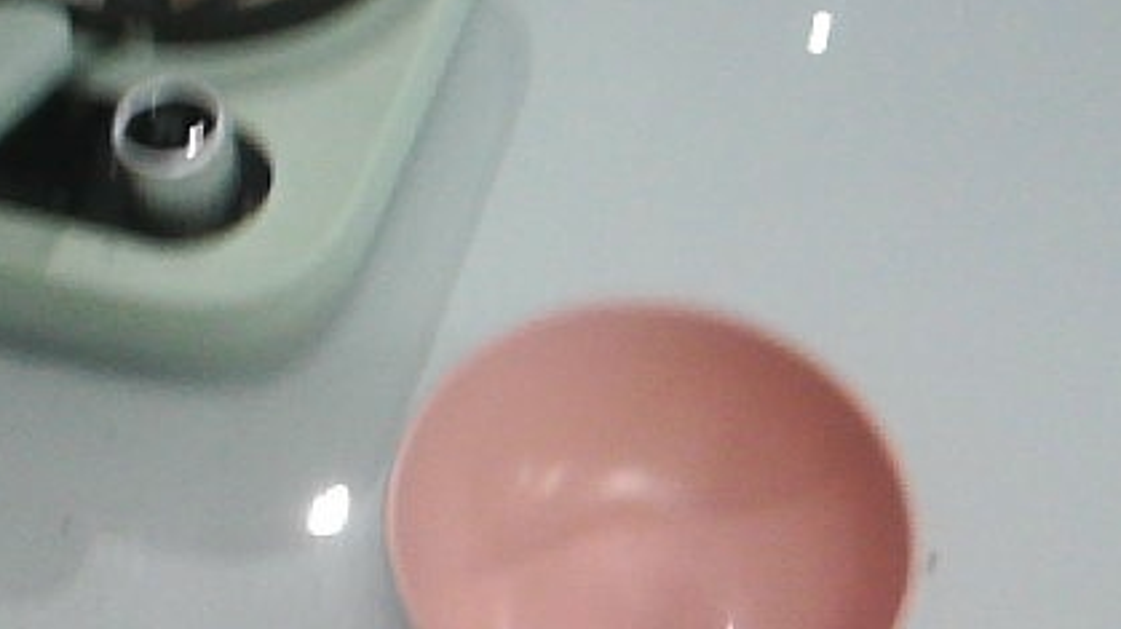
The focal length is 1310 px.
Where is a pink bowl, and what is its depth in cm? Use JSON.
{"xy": [648, 509], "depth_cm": 39.3}
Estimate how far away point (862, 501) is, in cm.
35.4
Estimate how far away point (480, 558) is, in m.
0.376
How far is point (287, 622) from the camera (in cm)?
37.8
